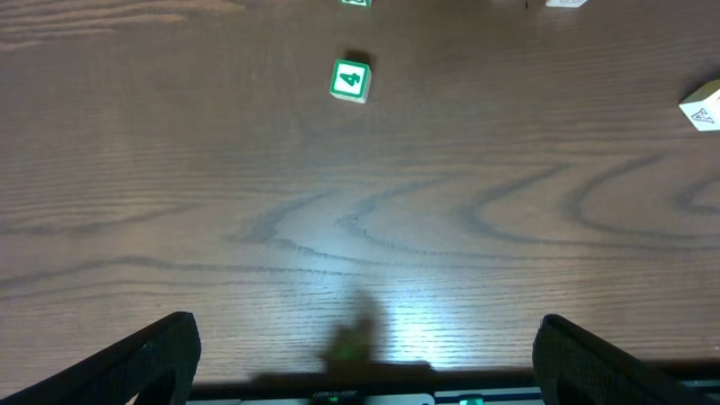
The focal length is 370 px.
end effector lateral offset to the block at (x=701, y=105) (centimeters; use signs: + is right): 27.7
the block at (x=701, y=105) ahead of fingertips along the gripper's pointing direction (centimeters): 23.1
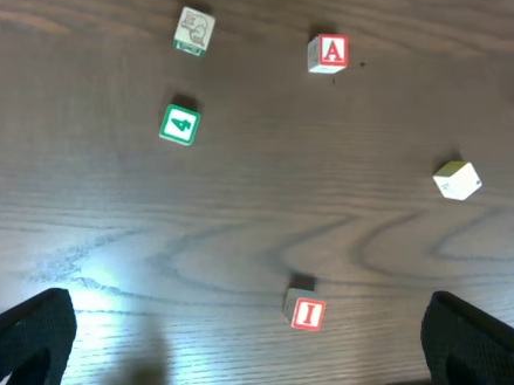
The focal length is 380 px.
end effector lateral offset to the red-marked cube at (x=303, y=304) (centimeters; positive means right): 5.8
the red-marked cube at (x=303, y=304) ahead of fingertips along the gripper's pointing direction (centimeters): 20.8
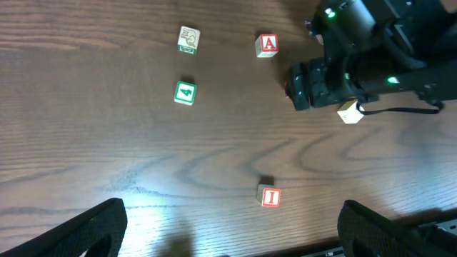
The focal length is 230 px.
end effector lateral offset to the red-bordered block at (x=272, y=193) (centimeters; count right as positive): 7.0
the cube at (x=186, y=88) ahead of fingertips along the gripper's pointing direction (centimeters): 27.8
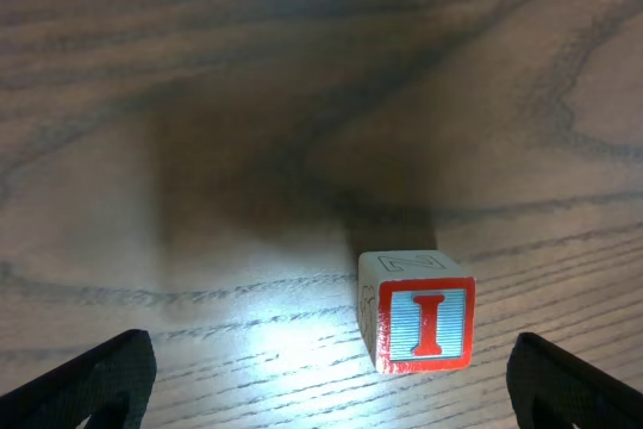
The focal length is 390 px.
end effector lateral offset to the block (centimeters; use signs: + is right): 2.6
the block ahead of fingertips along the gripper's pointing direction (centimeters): 1.8
